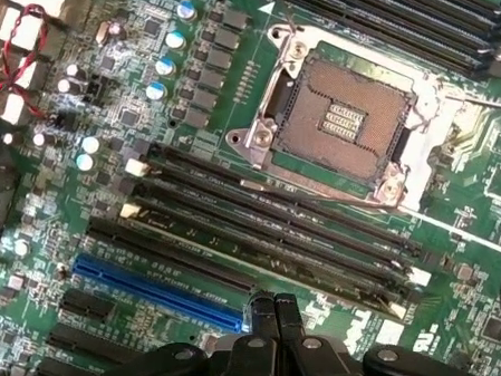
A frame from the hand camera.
the empty processor socket - width ... 0.057 metres.
depth to the empty processor socket ... 0.221 metres.
